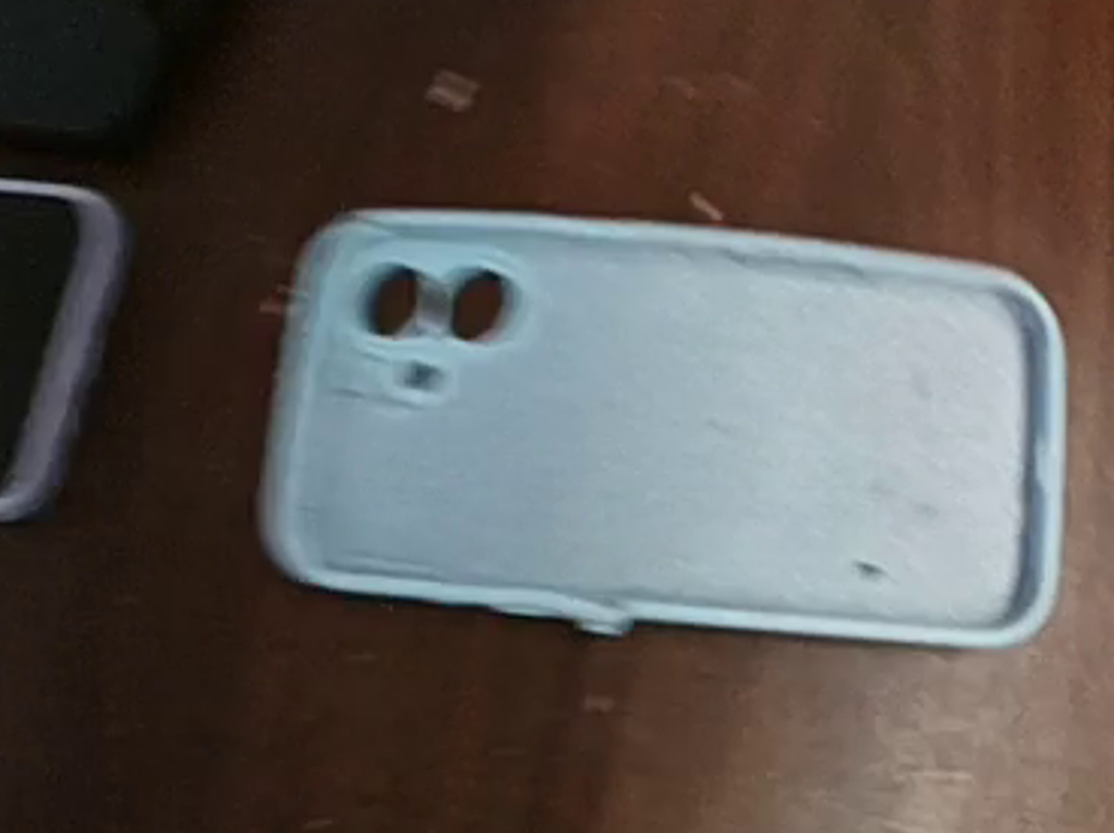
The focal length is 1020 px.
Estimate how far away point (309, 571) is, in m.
0.183
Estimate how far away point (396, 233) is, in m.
0.190
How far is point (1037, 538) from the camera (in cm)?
19.2
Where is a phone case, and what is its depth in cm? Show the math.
Pixel: (698, 427)
Edges: (654, 618), (683, 230)
Apparent size = √((683 - 654)² + (618 - 230)²) = 389 px
True size ≈ 7.5 cm
Depth = focal length × true size / apparent size = 1020 × 7.5 / 389 = 19.7 cm
